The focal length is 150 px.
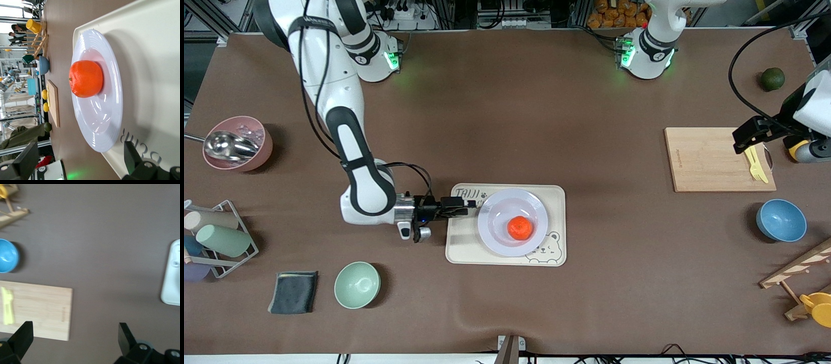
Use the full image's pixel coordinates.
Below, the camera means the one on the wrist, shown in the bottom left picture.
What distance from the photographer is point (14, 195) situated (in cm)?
58.5

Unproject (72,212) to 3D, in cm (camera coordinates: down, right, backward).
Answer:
(-25.1, -7.1, -58.8)

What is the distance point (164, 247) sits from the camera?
1.955 ft

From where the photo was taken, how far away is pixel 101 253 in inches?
23.79

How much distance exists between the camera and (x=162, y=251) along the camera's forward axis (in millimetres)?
598

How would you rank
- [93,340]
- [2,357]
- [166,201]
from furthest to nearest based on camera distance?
1. [93,340]
2. [166,201]
3. [2,357]

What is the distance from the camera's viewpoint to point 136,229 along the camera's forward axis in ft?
1.935

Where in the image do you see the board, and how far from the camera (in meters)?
(39, 309), 0.624 meters

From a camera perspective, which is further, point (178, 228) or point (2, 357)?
point (178, 228)

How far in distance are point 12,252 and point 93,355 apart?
578 mm

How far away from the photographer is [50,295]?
2.022 ft

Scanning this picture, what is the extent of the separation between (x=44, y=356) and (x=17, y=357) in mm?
688

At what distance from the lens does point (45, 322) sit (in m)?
0.631

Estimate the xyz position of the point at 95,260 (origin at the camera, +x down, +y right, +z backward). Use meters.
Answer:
(-0.057, 0.024, -0.608)

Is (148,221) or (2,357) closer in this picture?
(2,357)

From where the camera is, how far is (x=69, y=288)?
611 millimetres

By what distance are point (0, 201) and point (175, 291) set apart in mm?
816

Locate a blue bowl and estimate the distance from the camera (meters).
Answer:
(1, 255), 0.598 meters

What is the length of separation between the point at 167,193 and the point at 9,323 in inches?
33.37
